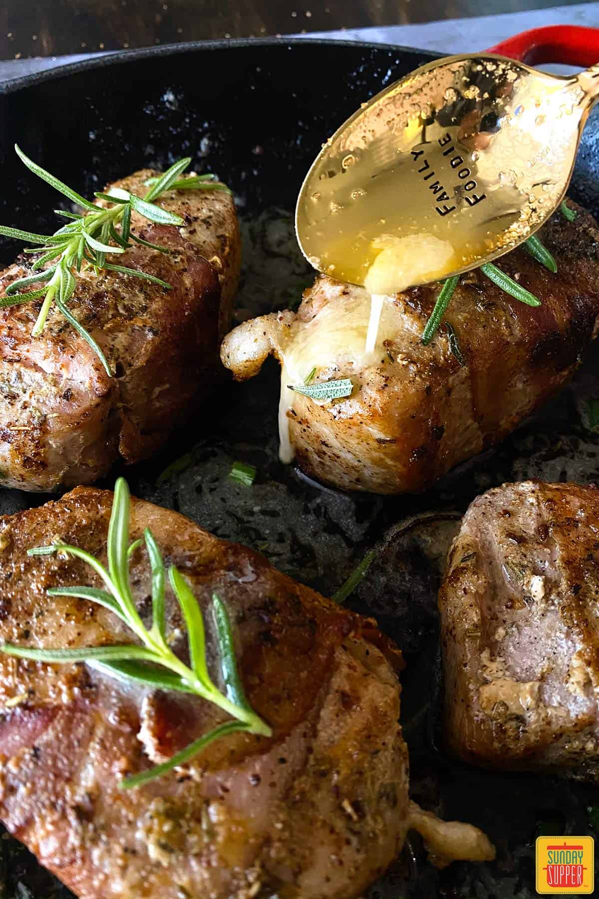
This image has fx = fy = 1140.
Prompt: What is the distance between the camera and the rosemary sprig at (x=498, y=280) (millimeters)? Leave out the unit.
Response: 285

